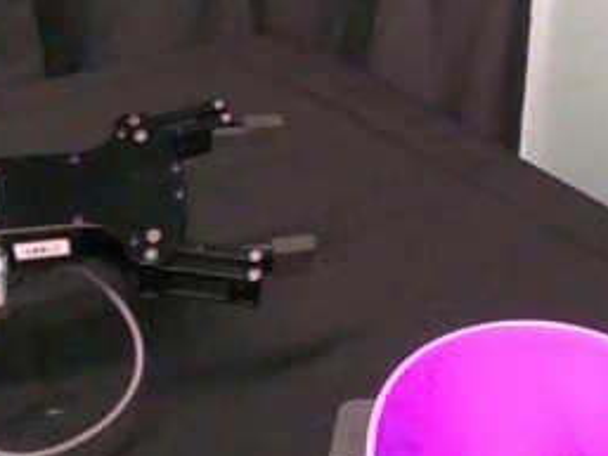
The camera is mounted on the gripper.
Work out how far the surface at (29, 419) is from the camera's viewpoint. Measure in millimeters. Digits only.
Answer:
475
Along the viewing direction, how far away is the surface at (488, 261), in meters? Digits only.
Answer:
0.565
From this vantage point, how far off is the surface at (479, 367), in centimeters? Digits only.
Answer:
16.0
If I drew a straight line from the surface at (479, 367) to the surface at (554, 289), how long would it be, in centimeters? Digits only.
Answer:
39.3
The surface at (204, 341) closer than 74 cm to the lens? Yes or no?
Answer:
Yes
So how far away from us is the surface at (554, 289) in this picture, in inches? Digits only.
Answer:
21.1
